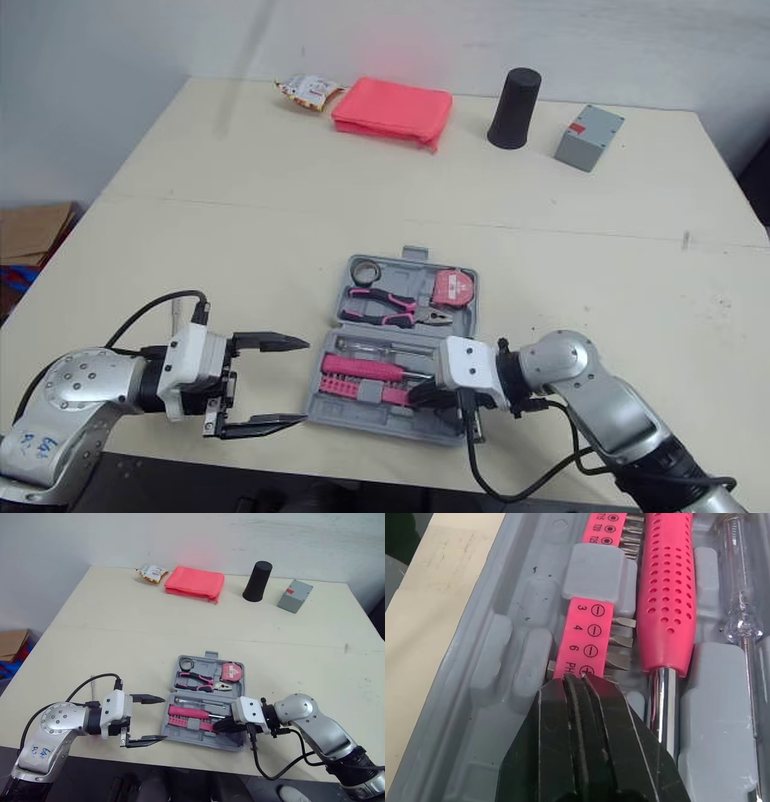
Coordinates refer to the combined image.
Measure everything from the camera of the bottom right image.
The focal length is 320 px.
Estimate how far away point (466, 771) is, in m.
0.092
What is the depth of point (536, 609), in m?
0.121
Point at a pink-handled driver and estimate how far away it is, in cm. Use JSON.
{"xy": [662, 570], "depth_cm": 11.7}
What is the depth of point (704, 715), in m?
0.094
